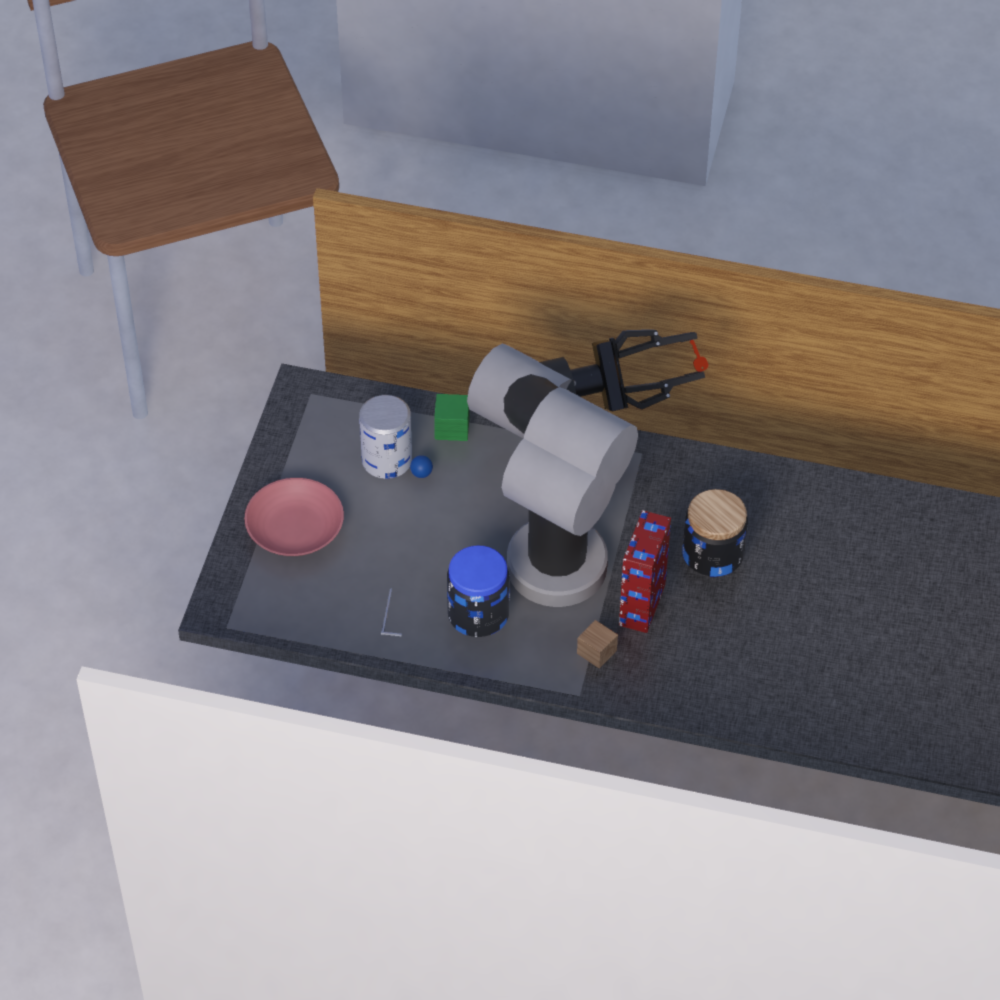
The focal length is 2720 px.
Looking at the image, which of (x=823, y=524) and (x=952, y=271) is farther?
(x=952, y=271)

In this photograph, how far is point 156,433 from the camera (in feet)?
16.321

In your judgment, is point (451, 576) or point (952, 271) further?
point (952, 271)

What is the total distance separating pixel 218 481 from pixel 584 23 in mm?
1107

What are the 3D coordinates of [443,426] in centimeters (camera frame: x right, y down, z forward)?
(-8.3, -10.8, 401.1)

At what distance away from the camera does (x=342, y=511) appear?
12.856 ft

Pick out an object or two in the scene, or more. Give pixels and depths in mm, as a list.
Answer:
- box (644, 571): 3713 mm
- ball (421, 466): 3967 mm

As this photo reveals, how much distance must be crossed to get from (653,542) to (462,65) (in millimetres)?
1809

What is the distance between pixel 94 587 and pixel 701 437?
1124mm

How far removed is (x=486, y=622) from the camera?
12.414 feet

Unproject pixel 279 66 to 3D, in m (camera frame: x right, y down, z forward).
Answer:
(-0.397, -0.781, 4.910)

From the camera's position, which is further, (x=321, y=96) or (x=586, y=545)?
(x=321, y=96)

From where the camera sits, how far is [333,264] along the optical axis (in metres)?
4.284

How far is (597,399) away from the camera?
14.385 ft

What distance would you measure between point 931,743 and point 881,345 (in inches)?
27.73

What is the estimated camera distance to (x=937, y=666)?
3788mm

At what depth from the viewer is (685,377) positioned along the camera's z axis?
396.7cm

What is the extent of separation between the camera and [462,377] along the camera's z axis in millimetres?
4423
